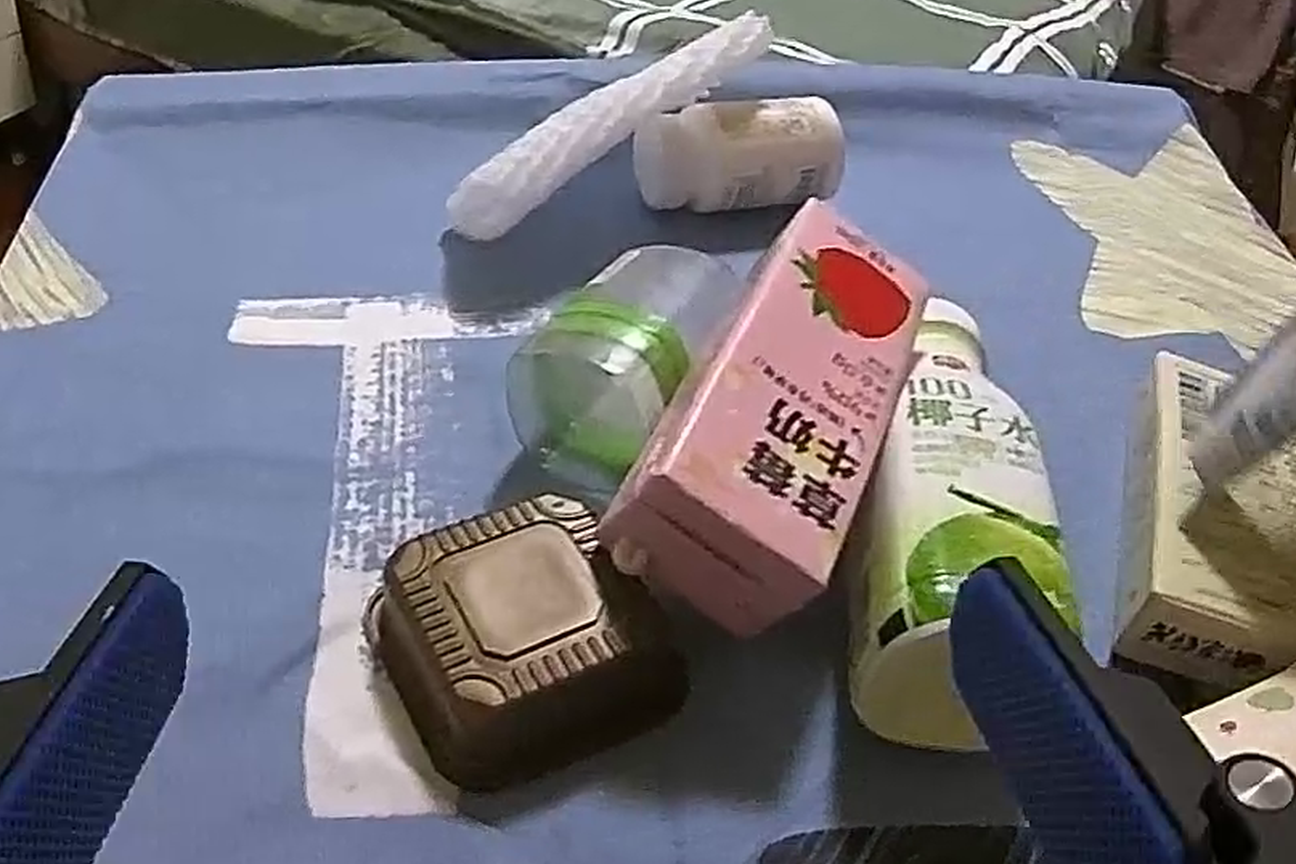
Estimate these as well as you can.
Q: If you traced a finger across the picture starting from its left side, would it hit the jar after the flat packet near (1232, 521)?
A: no
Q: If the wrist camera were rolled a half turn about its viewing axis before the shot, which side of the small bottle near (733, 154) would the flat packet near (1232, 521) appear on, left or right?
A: left
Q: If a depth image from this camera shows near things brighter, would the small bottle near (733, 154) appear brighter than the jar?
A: no
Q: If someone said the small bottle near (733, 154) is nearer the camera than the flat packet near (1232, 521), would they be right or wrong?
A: wrong
